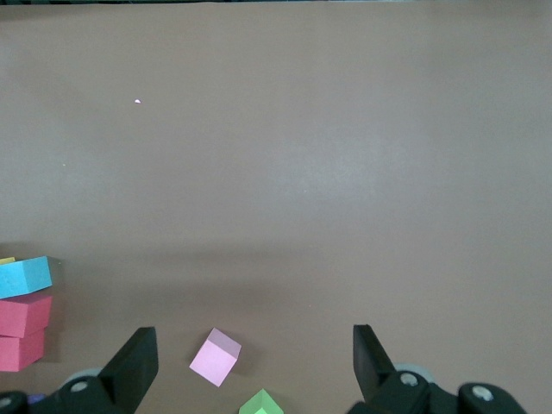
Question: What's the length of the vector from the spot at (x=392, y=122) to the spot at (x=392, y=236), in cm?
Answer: About 20.9 cm

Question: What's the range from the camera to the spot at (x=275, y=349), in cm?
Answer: About 62.7 cm

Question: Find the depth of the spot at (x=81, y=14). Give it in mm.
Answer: About 620 mm

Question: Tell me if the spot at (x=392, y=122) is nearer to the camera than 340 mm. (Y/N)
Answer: N

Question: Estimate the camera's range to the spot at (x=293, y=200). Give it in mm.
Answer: About 618 mm

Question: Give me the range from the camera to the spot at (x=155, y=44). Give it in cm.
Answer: About 61.8 cm

